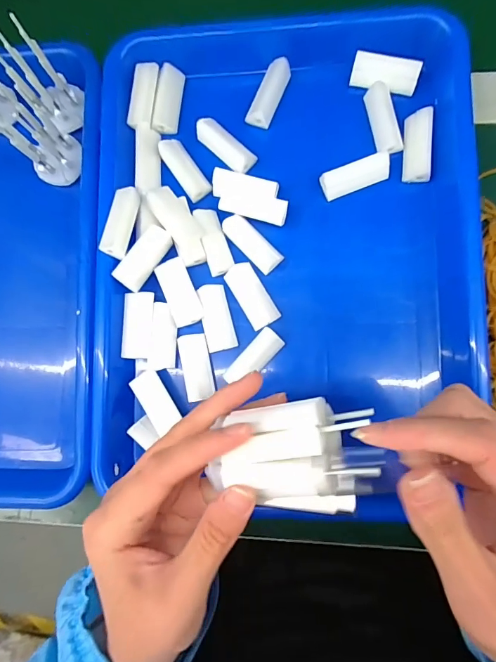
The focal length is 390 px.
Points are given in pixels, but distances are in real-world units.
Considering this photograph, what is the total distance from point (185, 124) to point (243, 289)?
0.438ft

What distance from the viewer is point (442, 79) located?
0.265 meters

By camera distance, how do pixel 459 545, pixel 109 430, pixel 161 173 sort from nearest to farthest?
pixel 459 545
pixel 109 430
pixel 161 173

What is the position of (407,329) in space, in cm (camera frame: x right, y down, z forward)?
(10.8, -0.1, 26.8)

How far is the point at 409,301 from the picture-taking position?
26.9 centimetres

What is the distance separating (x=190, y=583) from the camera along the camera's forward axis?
161 millimetres

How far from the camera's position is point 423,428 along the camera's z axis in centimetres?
14.9

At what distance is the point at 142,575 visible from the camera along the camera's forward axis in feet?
0.564

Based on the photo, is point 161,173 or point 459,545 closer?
point 459,545

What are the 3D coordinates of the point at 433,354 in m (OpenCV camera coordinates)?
(0.125, 0.016, 0.266)

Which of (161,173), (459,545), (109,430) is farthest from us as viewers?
(161,173)

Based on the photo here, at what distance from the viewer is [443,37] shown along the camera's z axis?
0.256 meters

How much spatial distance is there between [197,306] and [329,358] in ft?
0.323

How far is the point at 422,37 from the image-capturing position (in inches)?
10.36

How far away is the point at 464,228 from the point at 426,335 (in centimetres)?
7.2

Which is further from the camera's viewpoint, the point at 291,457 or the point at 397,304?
the point at 397,304

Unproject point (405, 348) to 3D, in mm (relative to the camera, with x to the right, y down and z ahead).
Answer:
(106, 12, 266)

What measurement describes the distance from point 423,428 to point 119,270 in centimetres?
20.6

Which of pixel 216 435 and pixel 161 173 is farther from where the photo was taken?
pixel 161 173

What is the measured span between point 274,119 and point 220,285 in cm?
12.9

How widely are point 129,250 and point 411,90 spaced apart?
0.225 m

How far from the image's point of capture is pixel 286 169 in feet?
0.936

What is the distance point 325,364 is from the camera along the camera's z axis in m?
0.269
